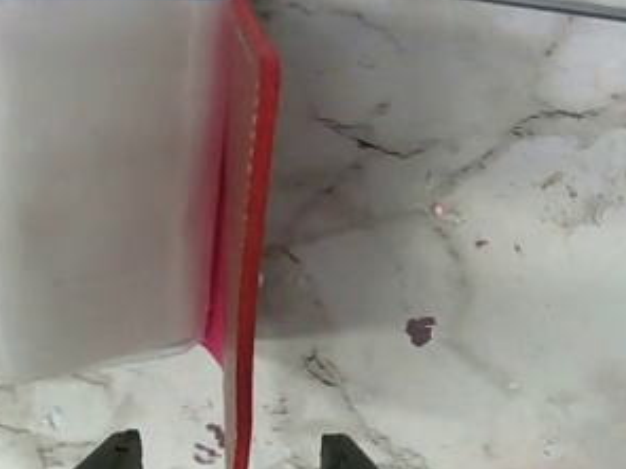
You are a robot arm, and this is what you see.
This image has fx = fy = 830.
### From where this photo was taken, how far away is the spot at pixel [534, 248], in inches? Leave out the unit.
8.3

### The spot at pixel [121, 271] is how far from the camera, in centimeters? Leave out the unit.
20.8

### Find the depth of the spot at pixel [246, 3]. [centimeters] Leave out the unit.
20.1

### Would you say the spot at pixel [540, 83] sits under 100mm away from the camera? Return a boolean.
false

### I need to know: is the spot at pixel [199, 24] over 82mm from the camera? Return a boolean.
true

